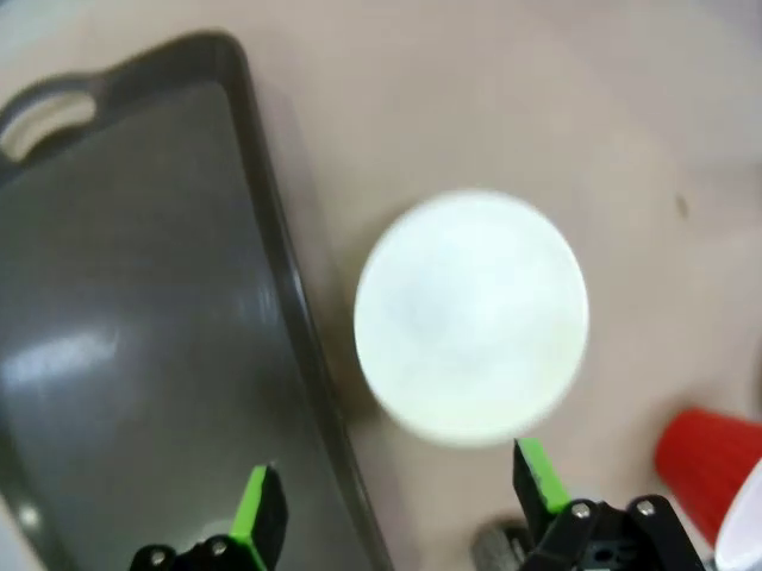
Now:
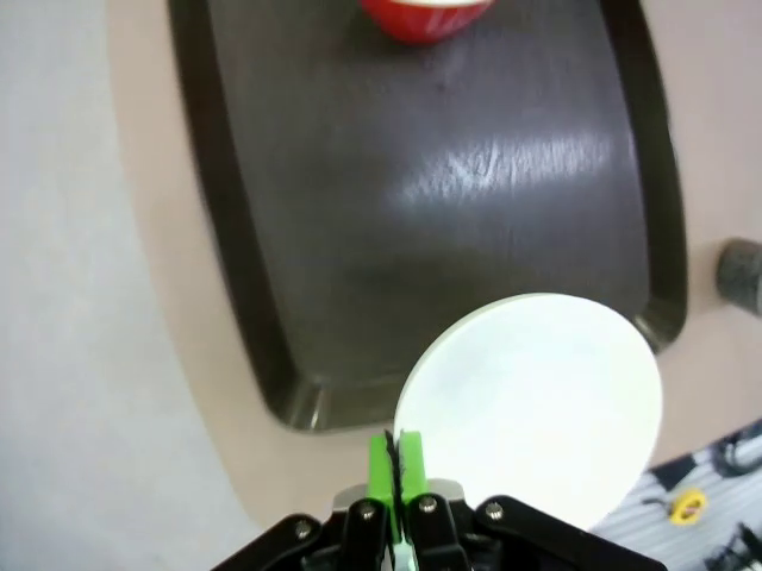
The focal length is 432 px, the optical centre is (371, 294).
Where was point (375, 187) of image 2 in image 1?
[83, 508]
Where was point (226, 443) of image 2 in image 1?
out of view
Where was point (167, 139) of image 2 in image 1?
out of view
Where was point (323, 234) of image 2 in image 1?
[64, 532]
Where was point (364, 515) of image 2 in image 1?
on the gripper
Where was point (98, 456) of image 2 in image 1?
out of view
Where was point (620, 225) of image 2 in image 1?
[329, 528]
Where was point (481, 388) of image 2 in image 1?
out of view
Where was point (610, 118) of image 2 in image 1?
[298, 432]
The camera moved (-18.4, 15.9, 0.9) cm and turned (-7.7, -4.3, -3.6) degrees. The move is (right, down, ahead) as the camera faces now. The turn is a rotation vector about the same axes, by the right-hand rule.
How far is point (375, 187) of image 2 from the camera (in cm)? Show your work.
Same point in image 1: (83, 508)
Lens distortion: too large to triangulate
Depth: about 23.8 cm
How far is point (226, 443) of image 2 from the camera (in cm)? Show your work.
Same point in image 1: out of view, so can't triangulate
Depth: about 29.4 cm
